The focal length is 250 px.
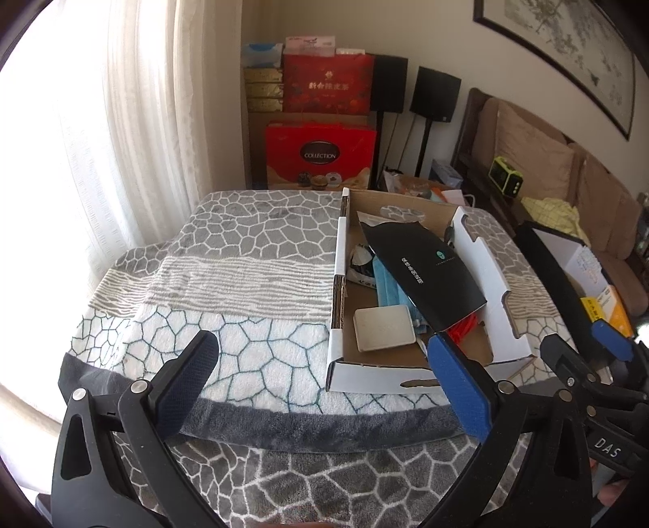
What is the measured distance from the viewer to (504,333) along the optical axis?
7.66 inches

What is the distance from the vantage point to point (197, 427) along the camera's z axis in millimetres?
160

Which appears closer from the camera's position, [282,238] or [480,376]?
[480,376]

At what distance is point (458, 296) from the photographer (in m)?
0.229

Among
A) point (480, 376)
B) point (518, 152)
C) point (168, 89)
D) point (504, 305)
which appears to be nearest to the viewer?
point (480, 376)

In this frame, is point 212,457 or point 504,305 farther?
point 504,305

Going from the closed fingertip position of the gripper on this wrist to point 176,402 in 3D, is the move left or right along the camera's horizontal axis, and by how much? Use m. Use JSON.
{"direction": "left", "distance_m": 0.049}

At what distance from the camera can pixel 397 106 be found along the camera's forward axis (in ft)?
2.442

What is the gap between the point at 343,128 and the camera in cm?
64.3

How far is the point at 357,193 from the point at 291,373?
247 mm

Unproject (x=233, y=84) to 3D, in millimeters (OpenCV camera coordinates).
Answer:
(-207, -416, 447)

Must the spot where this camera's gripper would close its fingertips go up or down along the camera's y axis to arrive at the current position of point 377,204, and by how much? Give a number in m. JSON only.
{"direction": "up", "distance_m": 0.118}

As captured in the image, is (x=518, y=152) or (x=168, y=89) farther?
(x=518, y=152)

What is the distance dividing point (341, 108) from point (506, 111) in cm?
75.7

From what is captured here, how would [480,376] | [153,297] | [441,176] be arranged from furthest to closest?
1. [441,176]
2. [153,297]
3. [480,376]

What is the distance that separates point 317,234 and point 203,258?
164mm

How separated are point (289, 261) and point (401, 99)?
77.7 cm

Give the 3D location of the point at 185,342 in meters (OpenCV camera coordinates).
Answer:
(-0.140, 0.081, 0.220)

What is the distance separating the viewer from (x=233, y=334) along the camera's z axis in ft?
0.766

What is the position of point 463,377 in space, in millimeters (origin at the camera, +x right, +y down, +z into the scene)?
(49, 39, 70)

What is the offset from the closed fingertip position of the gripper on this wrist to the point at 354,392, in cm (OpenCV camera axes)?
(2.8, 7.4, 6.0)

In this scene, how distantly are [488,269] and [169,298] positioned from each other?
14.84 inches

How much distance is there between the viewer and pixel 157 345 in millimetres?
212

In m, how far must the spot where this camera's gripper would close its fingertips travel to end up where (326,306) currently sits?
0.137

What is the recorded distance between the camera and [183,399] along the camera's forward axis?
0.068 metres

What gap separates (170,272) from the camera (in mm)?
291

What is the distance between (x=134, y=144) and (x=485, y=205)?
0.985 m
